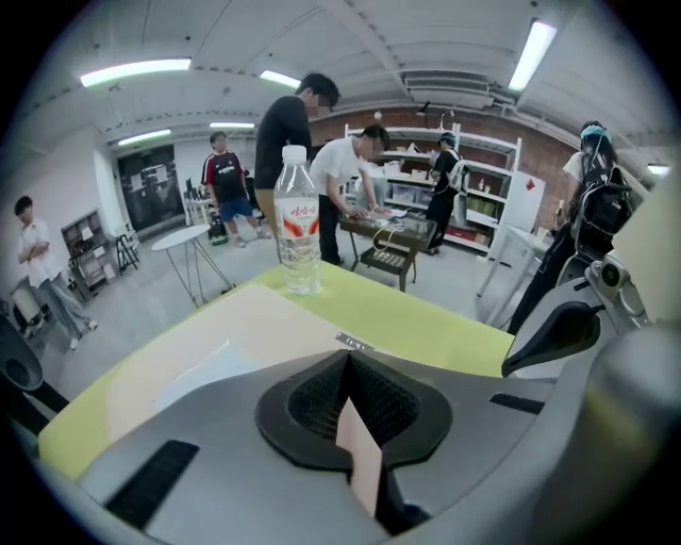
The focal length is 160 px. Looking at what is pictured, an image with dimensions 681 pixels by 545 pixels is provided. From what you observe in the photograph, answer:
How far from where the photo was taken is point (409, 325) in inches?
8.98

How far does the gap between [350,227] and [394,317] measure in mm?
946

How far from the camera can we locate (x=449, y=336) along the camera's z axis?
8.13 inches

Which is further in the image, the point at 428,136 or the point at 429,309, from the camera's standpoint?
the point at 428,136

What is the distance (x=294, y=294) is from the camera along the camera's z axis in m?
0.27

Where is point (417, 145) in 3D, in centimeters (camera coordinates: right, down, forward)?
(137.8, -241.7, 246.0)

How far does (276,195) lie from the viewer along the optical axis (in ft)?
0.62

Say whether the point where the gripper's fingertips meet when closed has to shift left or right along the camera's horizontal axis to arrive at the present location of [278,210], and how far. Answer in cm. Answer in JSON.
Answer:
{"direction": "left", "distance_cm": 9.7}

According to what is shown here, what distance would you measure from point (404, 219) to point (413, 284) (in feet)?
2.48

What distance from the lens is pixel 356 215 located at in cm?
121.5

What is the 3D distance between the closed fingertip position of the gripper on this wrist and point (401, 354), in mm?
115

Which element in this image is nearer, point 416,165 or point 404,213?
point 404,213

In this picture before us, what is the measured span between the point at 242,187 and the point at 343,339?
2.53 meters

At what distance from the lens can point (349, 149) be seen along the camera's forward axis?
1.08 meters

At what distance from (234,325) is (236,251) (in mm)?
2410

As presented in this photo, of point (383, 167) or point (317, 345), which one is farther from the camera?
point (383, 167)

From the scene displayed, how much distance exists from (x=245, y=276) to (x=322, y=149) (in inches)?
59.95

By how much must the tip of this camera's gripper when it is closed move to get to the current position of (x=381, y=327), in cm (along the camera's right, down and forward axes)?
(4.4, 2.9, 11.5)

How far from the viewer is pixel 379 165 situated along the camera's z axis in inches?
106.95

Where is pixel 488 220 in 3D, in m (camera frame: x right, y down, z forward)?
(2.208, -0.778, 1.931)

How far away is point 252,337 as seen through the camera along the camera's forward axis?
0.642 feet

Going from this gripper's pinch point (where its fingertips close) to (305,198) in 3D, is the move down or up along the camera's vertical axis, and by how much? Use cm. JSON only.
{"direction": "up", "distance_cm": 14.8}

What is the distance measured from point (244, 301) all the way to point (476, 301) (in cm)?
198.4

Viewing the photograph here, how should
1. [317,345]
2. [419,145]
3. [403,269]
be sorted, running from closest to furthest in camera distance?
1. [317,345]
2. [403,269]
3. [419,145]

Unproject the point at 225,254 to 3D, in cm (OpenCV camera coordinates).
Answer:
(-175.2, -23.7, 201.2)

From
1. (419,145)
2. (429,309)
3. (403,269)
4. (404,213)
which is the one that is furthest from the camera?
(419,145)

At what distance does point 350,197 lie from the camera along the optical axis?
3.28 metres
